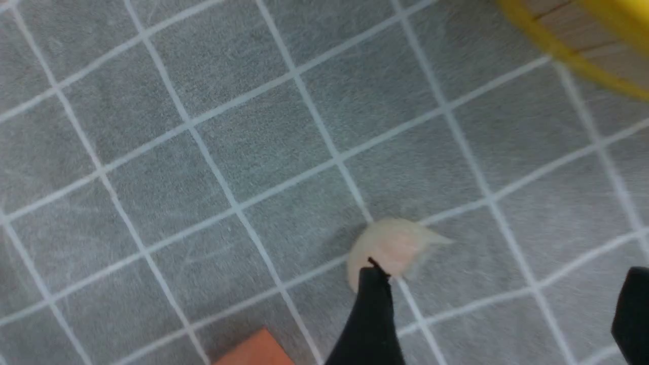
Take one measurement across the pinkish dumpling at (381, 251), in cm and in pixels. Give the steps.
True size ≈ 4.2 cm
Endpoints: (345, 261), (445, 236)
Apparent size = √((445 - 345)² + (261 - 236)²) = 103 px
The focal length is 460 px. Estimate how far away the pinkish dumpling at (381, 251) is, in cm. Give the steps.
Depth = focal length · true size / apparent size = 460 · 4.2 / 103 = 18.8 cm
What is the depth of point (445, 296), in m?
0.190
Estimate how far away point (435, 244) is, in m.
0.186
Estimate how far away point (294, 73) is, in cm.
18.4
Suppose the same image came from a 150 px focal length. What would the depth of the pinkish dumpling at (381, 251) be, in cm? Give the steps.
Depth = focal length · true size / apparent size = 150 · 4.2 / 103 = 6.1 cm
